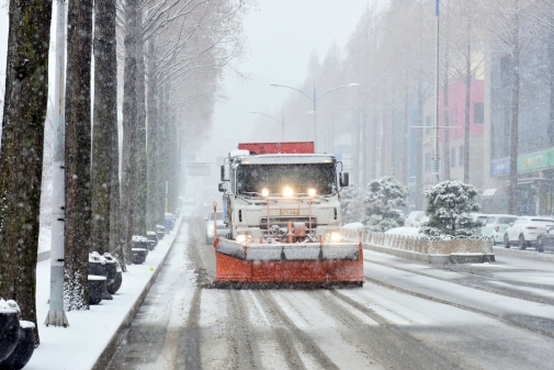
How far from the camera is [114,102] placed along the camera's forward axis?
59.3ft

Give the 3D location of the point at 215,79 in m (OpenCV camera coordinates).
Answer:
(-4.55, -7.81, 67.60)

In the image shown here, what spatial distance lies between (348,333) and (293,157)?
954 centimetres

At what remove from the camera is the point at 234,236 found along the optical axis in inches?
836

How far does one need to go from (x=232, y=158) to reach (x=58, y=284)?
35.5 feet

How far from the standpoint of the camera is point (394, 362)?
9871 millimetres

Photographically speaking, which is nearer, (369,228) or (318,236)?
(318,236)

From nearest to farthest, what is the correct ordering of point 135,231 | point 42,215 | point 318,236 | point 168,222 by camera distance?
point 318,236 → point 135,231 → point 42,215 → point 168,222

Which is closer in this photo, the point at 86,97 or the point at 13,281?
the point at 13,281

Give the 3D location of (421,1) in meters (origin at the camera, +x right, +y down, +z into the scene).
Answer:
(11.44, -14.47, 71.73)

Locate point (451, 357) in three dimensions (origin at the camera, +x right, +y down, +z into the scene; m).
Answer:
(1.98, 1.95, 10.23)

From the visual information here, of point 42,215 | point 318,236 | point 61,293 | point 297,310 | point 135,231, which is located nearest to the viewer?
point 61,293

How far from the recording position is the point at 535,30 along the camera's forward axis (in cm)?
5014

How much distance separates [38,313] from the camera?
13011 millimetres

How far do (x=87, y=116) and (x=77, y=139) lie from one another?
44cm

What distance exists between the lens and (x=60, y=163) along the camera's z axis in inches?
447

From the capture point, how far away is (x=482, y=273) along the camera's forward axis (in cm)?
2459

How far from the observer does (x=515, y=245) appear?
4038 cm

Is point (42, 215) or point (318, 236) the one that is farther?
point (42, 215)

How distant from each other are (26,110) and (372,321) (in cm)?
666

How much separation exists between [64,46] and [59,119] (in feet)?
3.01

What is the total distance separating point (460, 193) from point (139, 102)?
37.8 ft

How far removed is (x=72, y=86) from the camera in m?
13.1
